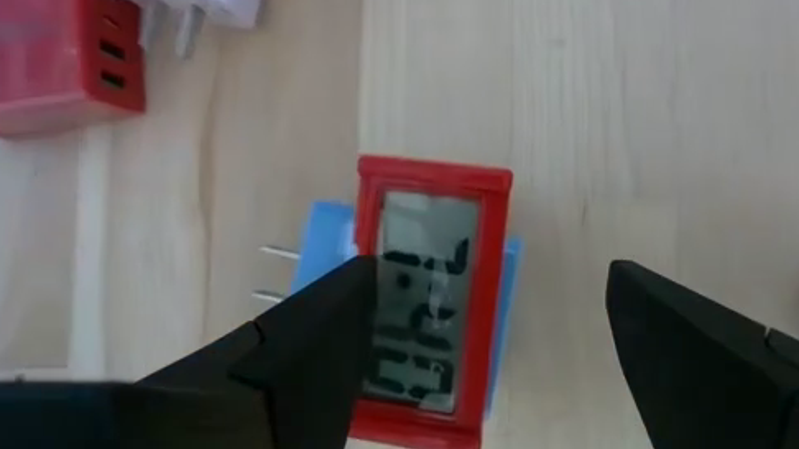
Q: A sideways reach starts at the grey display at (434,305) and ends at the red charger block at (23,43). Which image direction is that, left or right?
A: left
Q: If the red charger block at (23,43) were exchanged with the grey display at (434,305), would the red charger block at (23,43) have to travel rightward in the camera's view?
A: yes
